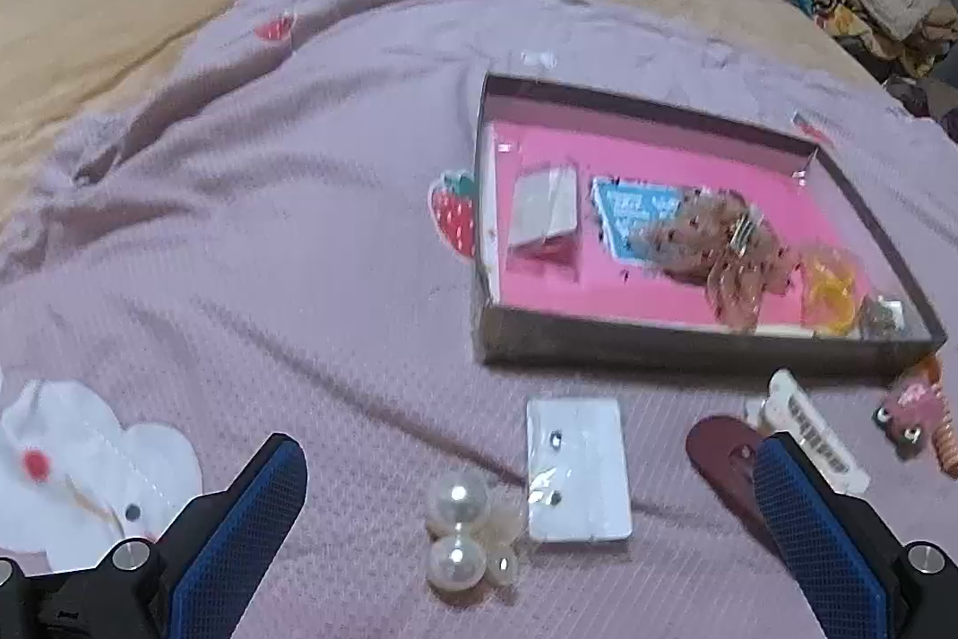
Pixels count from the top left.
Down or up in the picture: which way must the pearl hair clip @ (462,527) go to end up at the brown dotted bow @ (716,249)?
Up
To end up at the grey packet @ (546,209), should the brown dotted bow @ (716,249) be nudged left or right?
Left
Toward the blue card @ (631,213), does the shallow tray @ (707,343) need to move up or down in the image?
Up
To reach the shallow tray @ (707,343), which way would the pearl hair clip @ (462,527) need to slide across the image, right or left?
Right
